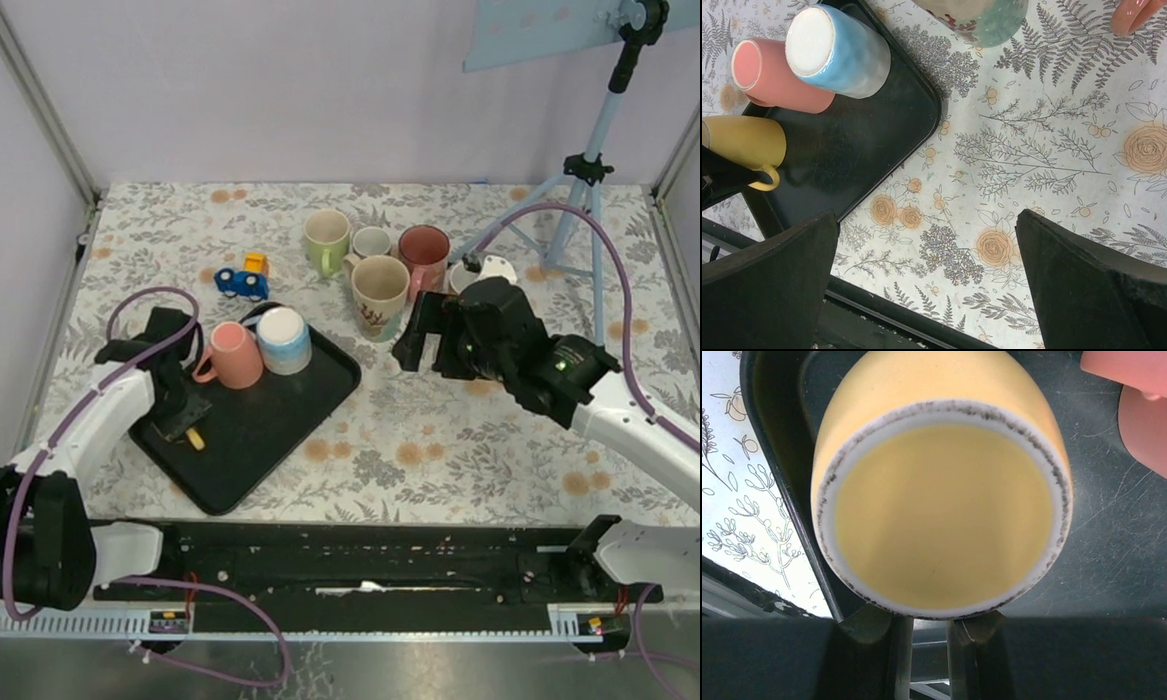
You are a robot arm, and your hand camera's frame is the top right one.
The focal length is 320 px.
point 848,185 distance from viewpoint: 421 mm
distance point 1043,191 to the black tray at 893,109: 199 mm
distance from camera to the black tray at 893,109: 385 mm
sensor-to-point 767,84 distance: 343 mm
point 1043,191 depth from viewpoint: 315 mm
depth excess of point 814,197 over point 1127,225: 165 mm
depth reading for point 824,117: 435 mm
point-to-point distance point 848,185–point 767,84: 155 mm
